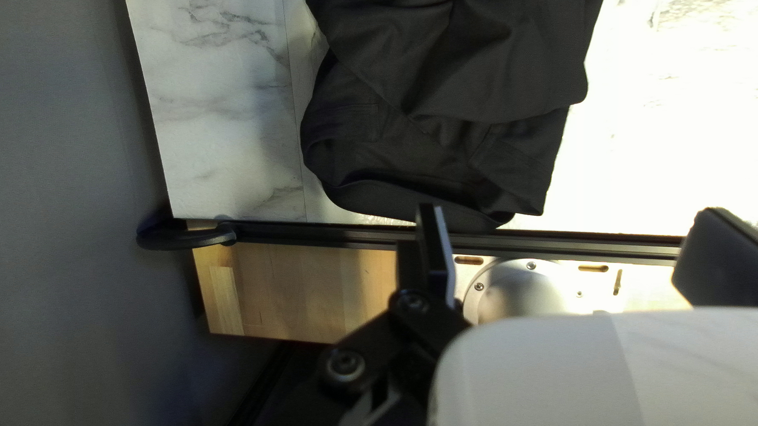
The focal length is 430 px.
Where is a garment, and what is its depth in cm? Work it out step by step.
Position in the image: (451, 80)
Edges: (304, 115), (566, 115)
Apparent span = 566 - 304 = 262 px
True span ≈ 21.5 cm
Depth = focal length * true span / apparent span = 430 * 21.5 / 262 = 35.3 cm
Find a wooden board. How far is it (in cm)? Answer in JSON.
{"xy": [285, 292], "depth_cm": 50.6}
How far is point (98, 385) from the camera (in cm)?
43.5
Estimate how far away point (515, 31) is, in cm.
32.3
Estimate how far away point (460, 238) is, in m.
0.421
